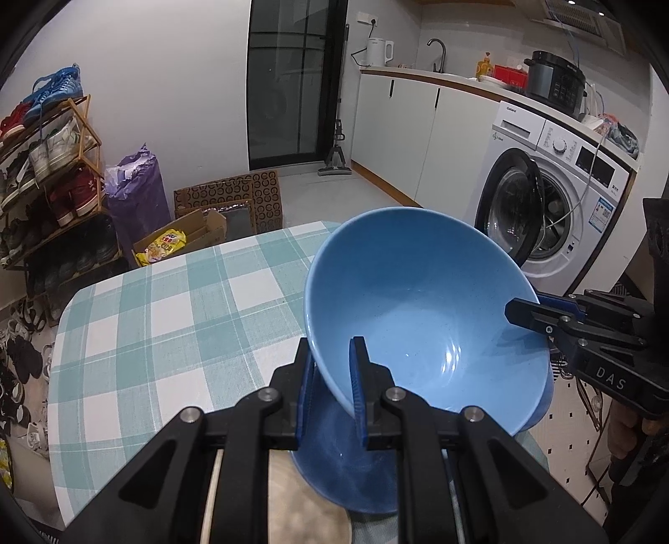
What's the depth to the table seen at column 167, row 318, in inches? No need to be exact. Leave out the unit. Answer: 14
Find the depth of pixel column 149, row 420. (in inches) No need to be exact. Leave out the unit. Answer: 9
